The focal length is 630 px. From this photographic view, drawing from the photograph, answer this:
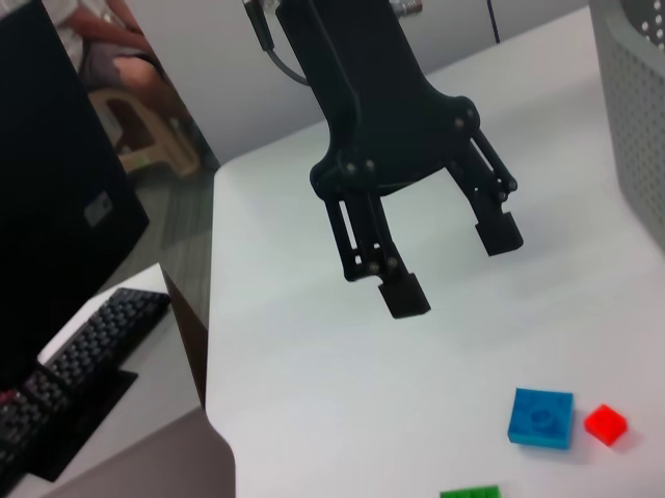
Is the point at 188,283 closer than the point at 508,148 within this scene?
No

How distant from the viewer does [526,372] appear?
15.32 inches

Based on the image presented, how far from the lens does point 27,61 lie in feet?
2.411

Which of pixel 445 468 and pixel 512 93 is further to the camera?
pixel 512 93

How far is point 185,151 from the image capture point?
8.568ft

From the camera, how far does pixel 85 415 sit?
32.42 inches

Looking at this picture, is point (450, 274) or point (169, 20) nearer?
point (450, 274)

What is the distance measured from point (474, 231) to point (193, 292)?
1610 mm

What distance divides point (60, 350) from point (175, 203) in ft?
5.401

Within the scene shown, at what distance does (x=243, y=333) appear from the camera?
20.47 inches

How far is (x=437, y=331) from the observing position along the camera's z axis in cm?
44.1

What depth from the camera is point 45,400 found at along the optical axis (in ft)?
2.731

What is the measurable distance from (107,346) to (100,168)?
24.9 cm

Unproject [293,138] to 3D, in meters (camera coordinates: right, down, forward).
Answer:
(-0.054, -0.138, 0.756)

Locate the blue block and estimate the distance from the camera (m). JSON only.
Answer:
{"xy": [540, 418], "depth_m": 0.354}

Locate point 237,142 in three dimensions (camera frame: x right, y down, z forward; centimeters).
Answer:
(-13.4, -14.6, 83.5)

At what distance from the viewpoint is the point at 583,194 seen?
0.489 metres

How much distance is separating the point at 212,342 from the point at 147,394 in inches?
13.68
